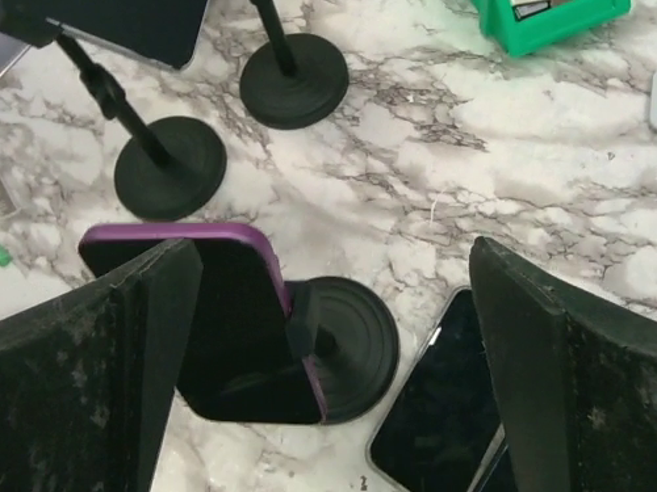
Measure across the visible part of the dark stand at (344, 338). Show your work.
Actual size ≈ 10.7 cm
Edge pixels: (315, 278), (375, 403)
Size in pixels = √((375 - 315)² + (403 - 278)²) = 139 px
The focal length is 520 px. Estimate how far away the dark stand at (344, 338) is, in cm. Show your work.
Distance from the camera = focal length × actual size / size in pixels = 520 × 10.7 / 139 = 40.0 cm
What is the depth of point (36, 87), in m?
0.593
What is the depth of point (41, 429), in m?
0.075
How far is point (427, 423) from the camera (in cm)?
36.3
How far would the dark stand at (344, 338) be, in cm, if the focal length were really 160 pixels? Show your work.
Distance from the camera = focal length × actual size / size in pixels = 160 × 10.7 / 139 = 12.3 cm
